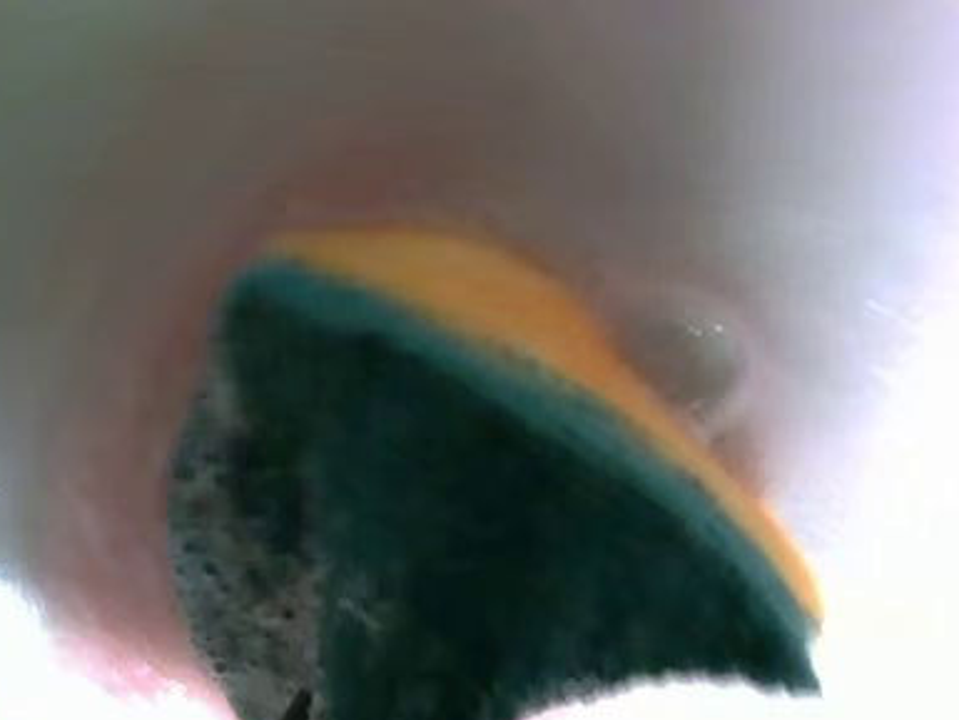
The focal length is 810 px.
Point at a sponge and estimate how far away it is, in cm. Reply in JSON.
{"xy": [474, 546], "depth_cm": 7.6}
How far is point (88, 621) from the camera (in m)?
0.092
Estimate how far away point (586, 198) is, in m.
0.078
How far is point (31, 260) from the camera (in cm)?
8.0
